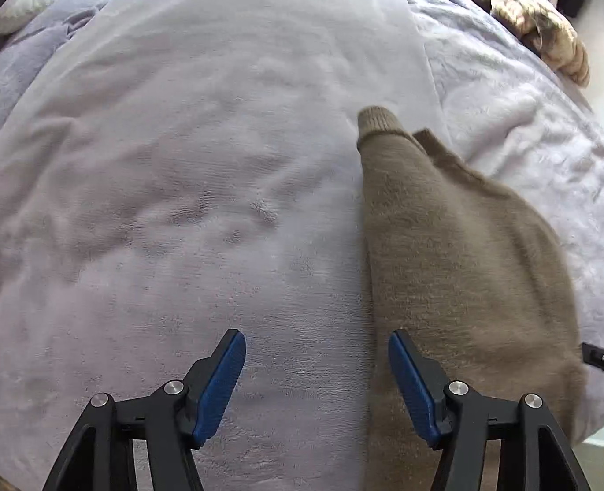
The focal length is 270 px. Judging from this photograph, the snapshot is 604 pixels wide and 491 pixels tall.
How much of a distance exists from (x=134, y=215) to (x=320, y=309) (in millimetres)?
127

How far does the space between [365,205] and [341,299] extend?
0.179 feet

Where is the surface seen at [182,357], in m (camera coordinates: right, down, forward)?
(-0.066, 0.059, 0.129)

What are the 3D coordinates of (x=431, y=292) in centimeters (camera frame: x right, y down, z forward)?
(6.4, 2.3, 12.2)

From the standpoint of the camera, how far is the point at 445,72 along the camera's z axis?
0.240 meters

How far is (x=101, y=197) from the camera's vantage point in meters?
0.145

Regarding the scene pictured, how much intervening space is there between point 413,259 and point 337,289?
0.153ft

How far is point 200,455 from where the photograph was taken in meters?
0.114

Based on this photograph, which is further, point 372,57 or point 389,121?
point 372,57

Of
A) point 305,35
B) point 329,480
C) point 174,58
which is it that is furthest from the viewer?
point 305,35

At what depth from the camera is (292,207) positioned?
16.4 cm

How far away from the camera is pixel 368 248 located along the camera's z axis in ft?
0.474

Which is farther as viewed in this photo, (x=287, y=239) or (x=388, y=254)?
(x=287, y=239)

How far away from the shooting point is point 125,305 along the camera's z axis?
13.1 centimetres

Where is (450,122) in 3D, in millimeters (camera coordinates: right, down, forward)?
(136, -118, 208)

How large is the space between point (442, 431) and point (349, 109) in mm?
216

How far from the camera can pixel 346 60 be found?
0.217 meters

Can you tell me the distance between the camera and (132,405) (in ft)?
0.207

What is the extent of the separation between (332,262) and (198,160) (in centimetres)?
10.8

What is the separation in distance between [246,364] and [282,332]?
2.6cm

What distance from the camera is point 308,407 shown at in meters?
0.130

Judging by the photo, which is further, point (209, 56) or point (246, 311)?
point (209, 56)

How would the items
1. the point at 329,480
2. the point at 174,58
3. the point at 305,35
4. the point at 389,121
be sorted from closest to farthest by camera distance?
the point at 329,480
the point at 389,121
the point at 174,58
the point at 305,35
